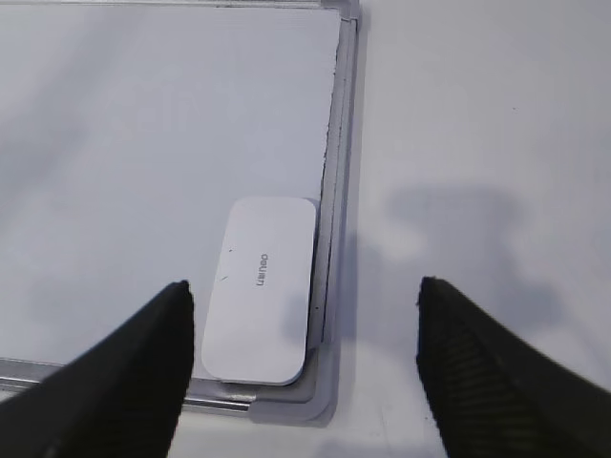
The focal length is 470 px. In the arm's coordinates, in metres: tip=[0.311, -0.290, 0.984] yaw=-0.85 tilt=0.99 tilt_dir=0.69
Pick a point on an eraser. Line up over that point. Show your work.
Eraser: at (260, 289)
Where the gripper would land: (288, 420)
Offset right in the image ≈ -0.018 m
Offset up in the image ≈ 0.073 m
Image right, in the arm's axes = (cos(yaw), sin(yaw)) = (cos(-0.85), sin(-0.85)) = (0.660, -0.751)
Image up, in the arm's axes = (-sin(yaw), cos(yaw)) = (0.751, 0.660)
Move = offset right * image right + offset up * image up = -0.018 * (0.660, -0.751) + 0.073 * (0.751, 0.660) = (0.043, 0.062) m
Target = tip + move = (0.311, -0.290) + (0.043, 0.062) = (0.354, -0.228) m
Length of the move = sqrt(0.043^2 + 0.062^2) = 0.075 m
Lined up already (within 0.02 m)? 0.075 >= 0.02, so no
